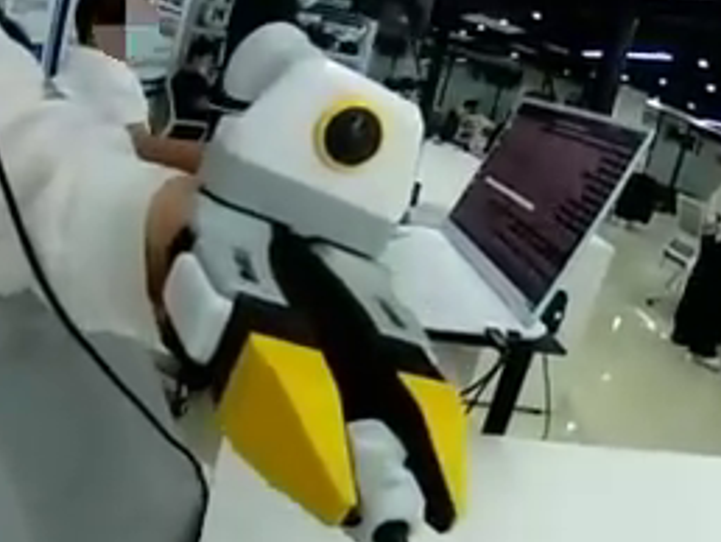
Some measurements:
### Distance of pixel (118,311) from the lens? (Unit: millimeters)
~265 millimeters

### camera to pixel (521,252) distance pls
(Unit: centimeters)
~66.2 centimeters

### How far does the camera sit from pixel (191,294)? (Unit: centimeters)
~16.7 centimeters

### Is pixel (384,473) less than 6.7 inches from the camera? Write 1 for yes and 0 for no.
1

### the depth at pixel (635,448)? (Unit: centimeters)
~215.8 centimeters

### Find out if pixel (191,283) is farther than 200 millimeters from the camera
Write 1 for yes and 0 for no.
0

